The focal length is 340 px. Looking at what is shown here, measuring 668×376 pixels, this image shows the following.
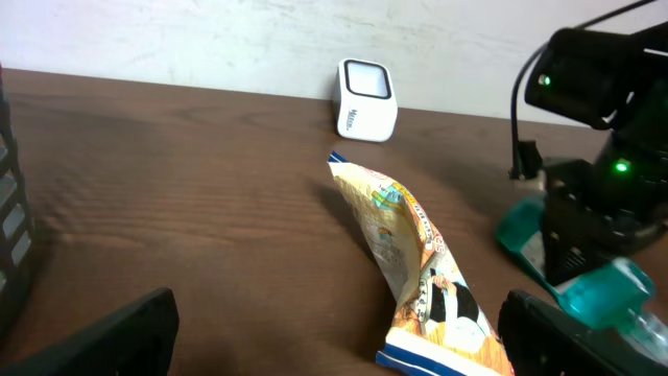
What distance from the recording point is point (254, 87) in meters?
0.573

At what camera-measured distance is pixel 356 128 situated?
1.662ft

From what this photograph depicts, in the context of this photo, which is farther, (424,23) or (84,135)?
(424,23)

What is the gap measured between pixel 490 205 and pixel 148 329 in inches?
17.76

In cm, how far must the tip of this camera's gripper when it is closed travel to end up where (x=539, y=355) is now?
5.1

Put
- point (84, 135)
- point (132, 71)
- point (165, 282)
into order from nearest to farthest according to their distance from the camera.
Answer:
point (165, 282)
point (84, 135)
point (132, 71)

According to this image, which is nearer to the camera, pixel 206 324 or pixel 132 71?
pixel 206 324

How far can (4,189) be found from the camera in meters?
0.180

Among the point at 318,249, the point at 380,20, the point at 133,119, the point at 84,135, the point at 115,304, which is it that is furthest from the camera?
the point at 380,20

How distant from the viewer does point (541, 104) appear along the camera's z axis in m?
0.286

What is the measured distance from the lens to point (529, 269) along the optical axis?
1.169 feet

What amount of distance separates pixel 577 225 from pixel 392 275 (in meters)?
0.160

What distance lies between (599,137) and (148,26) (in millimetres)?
952

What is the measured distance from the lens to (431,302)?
0.220m

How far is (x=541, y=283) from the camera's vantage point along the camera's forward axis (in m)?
0.351

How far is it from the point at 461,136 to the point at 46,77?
0.659 metres

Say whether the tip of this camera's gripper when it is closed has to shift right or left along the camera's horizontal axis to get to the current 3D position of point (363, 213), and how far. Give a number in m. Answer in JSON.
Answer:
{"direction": "right", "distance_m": 0.025}

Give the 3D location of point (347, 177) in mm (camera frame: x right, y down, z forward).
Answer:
(10, -11, 308)

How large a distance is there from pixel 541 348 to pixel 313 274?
0.238 m

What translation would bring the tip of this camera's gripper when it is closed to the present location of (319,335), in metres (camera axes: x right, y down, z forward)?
(-0.012, 0.078, 0.160)

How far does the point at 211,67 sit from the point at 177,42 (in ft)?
0.188

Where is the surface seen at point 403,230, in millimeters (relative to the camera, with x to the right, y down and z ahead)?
(54, 33, 271)

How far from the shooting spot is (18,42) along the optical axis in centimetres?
46.0

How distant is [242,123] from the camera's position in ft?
1.592

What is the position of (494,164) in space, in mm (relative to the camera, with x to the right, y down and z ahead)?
(261, -40, 558)

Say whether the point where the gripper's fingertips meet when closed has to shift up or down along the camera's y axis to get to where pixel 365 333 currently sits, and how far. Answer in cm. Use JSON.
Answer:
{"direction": "down", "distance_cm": 8.0}

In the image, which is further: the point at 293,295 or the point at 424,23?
the point at 424,23
